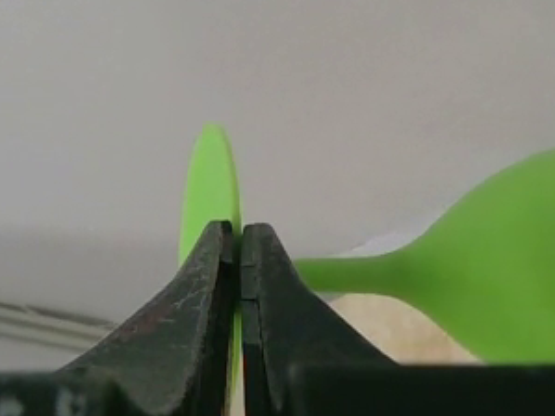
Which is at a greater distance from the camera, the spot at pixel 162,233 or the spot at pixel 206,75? the spot at pixel 162,233
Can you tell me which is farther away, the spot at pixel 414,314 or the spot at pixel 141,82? the spot at pixel 414,314
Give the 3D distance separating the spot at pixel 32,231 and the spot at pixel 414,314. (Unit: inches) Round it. 16 inches
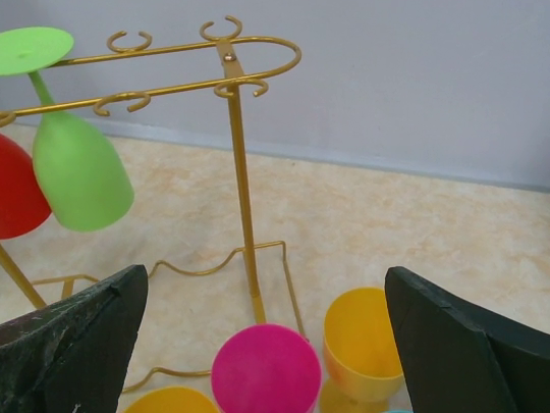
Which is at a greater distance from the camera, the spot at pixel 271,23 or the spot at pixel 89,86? the spot at pixel 89,86
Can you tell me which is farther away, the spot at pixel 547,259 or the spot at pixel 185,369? the spot at pixel 547,259
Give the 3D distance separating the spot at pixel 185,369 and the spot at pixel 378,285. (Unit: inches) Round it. 11 inches
